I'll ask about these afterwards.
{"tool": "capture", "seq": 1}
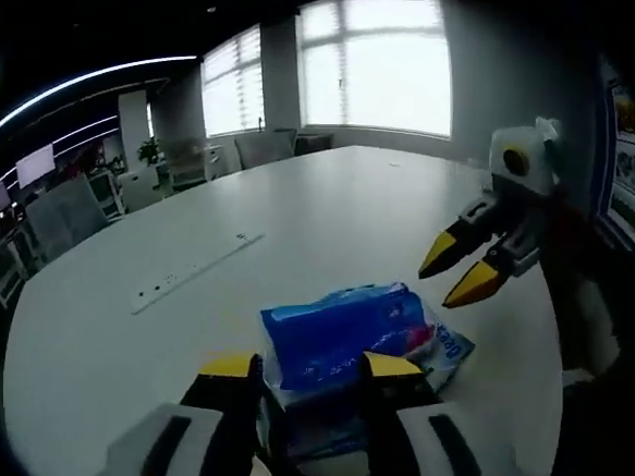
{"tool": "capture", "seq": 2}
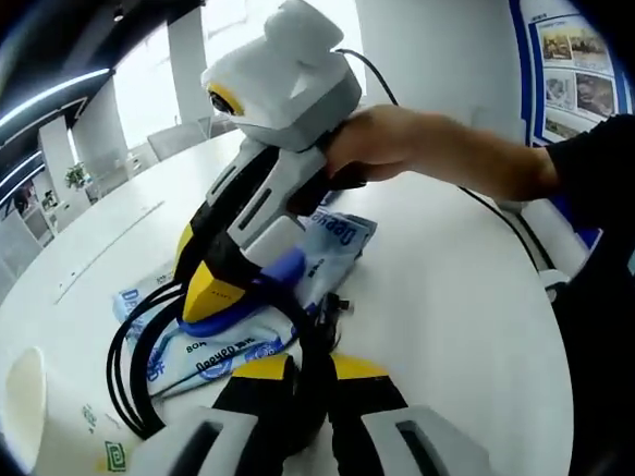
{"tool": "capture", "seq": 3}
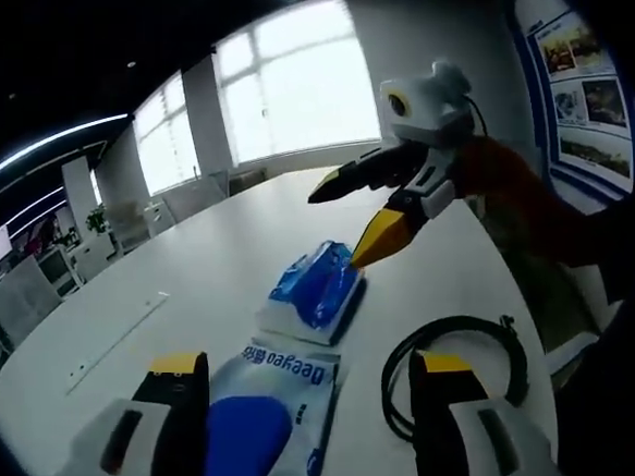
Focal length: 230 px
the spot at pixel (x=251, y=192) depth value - 1.24 metres.
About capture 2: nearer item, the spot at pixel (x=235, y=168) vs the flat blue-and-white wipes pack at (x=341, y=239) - The spot at pixel (x=235, y=168).
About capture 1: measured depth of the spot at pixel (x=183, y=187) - 2.23 metres.
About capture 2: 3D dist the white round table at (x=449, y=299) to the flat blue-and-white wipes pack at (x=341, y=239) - 0.10 metres.
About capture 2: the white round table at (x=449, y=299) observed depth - 0.15 metres.
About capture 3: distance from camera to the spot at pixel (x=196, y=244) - 0.62 metres.
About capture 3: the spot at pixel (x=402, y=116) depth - 0.18 metres.
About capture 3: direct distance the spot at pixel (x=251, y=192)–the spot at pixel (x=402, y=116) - 1.16 metres.
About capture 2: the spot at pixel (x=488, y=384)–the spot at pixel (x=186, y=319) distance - 0.20 metres.
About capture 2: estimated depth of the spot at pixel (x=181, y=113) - 2.40 metres.
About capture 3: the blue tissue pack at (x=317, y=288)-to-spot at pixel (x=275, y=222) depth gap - 0.40 metres.
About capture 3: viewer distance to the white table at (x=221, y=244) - 0.58 metres.
